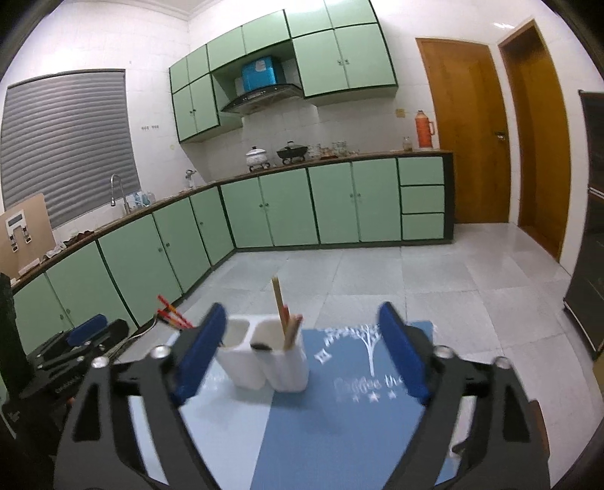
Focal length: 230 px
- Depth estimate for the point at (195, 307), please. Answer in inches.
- Roughly 61.7in from the viewpoint.
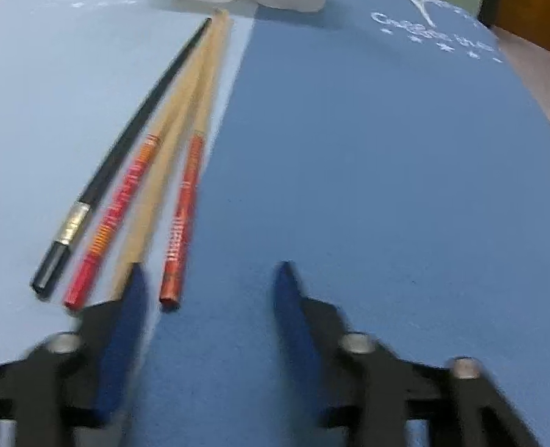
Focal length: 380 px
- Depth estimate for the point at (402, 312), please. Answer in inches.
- Roughly 5.1in from the viewpoint.
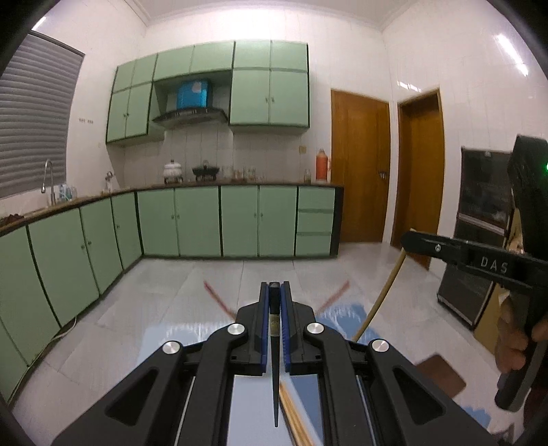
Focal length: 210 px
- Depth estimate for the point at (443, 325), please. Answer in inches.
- Roughly 40.1in from the viewpoint.
